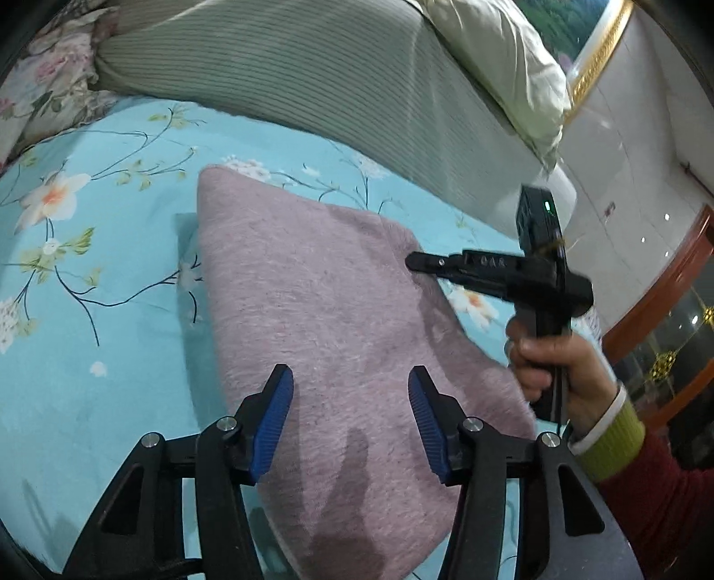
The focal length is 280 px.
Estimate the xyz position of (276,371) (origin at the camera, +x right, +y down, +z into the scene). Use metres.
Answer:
(-0.032, 0.032, 0.114)

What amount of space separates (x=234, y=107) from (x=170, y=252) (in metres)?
0.315

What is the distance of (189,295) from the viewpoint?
179mm

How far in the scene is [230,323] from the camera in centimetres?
14.4

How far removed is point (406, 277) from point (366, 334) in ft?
0.295

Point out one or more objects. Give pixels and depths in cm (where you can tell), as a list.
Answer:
- green cuff (616, 442)
- cream pillow (504, 58)
- blue flowered bedsheet (89, 312)
- ribbed grey-green cushion (313, 80): 33.3 cm

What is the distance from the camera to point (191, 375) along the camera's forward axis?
146 millimetres

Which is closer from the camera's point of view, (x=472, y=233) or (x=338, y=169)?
(x=338, y=169)

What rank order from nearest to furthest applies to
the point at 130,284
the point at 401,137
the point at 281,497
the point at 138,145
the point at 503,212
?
the point at 281,497
the point at 130,284
the point at 138,145
the point at 401,137
the point at 503,212

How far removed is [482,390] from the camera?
186mm

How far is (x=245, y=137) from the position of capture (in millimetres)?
320

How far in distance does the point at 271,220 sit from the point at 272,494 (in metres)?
0.189

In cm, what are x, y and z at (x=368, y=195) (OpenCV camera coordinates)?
(2.6, -15.6, 39.5)

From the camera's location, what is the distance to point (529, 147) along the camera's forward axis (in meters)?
0.525

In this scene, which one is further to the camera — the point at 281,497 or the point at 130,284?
the point at 130,284

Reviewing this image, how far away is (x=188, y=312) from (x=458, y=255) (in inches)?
8.32

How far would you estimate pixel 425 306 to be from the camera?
24.4cm

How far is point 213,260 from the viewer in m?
0.163
